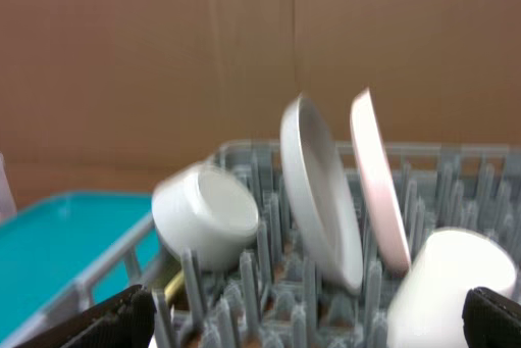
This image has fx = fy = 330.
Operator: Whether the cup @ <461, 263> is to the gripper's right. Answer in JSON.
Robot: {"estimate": true}
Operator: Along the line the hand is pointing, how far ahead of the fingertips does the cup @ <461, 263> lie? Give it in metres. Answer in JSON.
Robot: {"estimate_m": 0.094}
